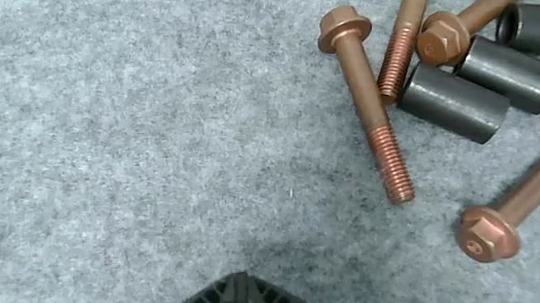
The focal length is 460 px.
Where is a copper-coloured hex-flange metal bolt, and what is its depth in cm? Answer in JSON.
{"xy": [444, 41], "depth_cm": 16.9}
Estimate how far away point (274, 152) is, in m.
0.171
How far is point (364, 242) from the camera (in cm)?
16.2
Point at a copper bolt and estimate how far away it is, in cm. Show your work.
Pixel: (345, 29)
Edges: (338, 7), (384, 186)
Size in the image = sqrt((384 - 338)^2 + (186 - 7)^2) = 185 px
Physical size: about 6.9 cm
Depth = focal length * physical size / size in the image = 460 * 6.9 / 185 = 17.2 cm
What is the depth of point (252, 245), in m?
0.161
